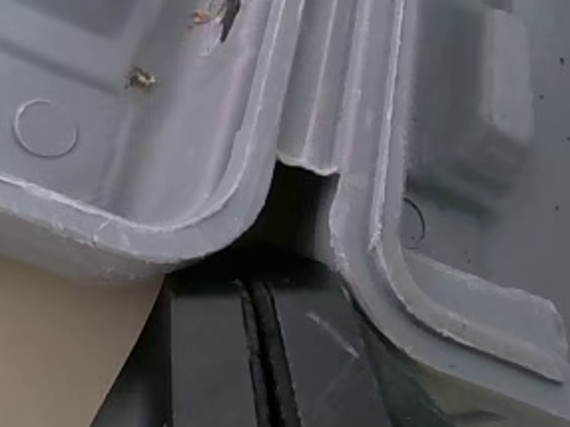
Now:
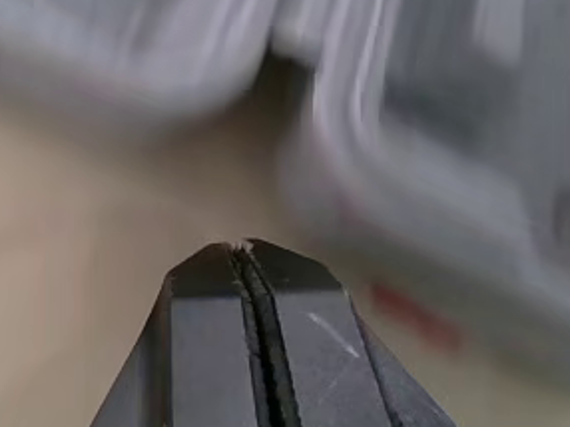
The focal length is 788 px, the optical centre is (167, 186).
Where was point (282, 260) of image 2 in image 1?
on the gripper
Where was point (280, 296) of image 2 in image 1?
on the gripper
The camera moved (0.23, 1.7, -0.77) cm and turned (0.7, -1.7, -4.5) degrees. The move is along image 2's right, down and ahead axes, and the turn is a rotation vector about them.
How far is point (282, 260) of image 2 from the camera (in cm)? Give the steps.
In image 1: it moves with the camera, so can't triangulate
Estimated depth ≈ 9.3 cm
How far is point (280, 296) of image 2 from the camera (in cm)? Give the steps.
In image 1: it moves with the camera, so can't triangulate
Estimated depth ≈ 8.4 cm
